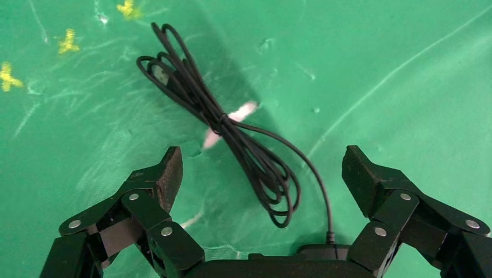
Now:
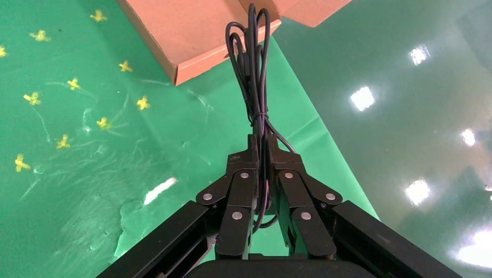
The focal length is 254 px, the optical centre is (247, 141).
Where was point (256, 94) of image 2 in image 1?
moved
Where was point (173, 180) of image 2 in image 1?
[250, 108]
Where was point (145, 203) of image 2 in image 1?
[206, 146]
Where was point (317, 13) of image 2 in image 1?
out of view
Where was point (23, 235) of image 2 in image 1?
[24, 192]
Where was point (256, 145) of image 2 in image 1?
on the gripper
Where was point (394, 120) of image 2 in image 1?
out of view
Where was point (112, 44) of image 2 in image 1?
out of view
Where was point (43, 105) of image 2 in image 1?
out of view
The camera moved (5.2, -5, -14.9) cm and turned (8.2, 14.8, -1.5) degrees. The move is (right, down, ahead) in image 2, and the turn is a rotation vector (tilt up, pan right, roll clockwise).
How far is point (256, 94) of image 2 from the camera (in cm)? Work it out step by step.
Same point in image 1: it moved, so can't triangulate
Estimated depth ≈ 15.3 cm
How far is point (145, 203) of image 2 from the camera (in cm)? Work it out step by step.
Same point in image 1: (206, 146)
Lens distortion: small
Without the rotation = (206, 146) rotated by (-8.2, -14.8, 1.5) degrees = (132, 183)
Parallax in y = 183 - 203 = -20 px
Pixels from centre = 183 - 141 = 42 px
Depth = (focal length × move down - pixels from centre × move ahead) / parallax = (254 × (-5) - 42 × (-14.9)) / (-20) = (-1270 - (-625.8)) / (-20) = -644.2 / (-20) = 32.2 cm
